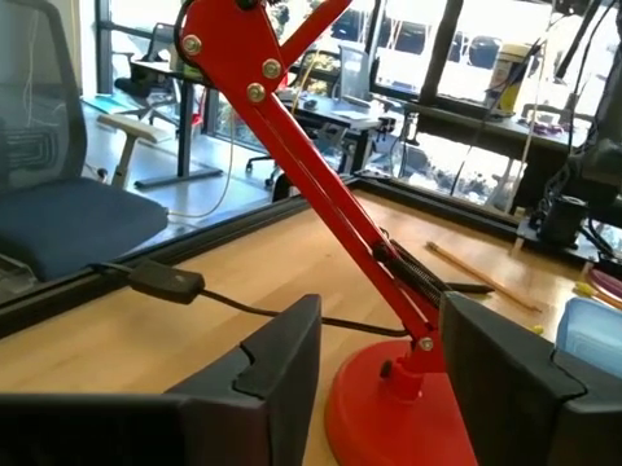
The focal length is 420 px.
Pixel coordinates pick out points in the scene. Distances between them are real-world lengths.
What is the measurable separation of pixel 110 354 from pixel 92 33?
158.94 inches

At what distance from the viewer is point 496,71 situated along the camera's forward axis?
4.189ft

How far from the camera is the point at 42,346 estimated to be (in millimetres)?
306

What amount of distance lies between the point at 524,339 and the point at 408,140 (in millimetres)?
1197

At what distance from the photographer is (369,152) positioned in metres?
2.353

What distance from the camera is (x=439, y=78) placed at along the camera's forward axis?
1.107 meters

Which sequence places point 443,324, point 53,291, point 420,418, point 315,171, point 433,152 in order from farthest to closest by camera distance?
point 433,152 > point 53,291 > point 420,418 > point 315,171 > point 443,324

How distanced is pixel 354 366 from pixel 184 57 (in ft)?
0.743

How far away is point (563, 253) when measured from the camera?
650 millimetres

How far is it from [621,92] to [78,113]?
4.841 feet

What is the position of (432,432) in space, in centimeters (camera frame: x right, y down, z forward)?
(7.7, 12.7, 26.1)

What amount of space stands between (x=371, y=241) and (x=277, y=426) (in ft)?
0.587

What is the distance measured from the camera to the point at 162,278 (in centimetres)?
34.0

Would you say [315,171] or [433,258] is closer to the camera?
[315,171]

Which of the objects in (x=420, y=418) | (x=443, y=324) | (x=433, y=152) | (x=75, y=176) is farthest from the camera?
(x=75, y=176)

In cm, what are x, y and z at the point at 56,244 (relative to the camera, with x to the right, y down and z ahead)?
(-59.7, 2.6, 101.3)

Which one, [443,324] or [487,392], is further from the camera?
[443,324]

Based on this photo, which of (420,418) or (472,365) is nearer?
(472,365)

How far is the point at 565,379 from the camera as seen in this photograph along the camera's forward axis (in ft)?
0.193

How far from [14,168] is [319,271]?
1.133m

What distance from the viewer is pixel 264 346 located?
7.4 cm

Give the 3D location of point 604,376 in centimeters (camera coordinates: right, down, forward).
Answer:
(4.4, 2.2, 6.0)

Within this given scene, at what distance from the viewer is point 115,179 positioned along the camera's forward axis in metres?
1.484
